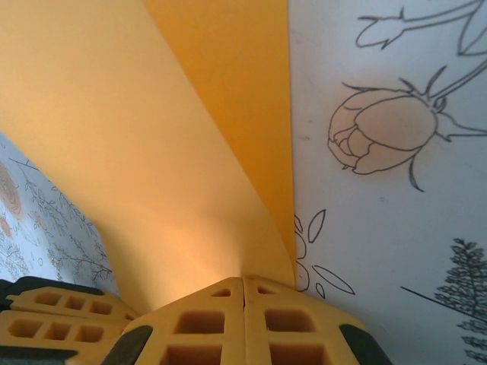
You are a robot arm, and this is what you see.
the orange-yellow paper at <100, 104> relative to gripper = left: 1.9in / up: 2.0in / forward: 1.3in
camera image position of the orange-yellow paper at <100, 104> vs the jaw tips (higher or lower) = higher
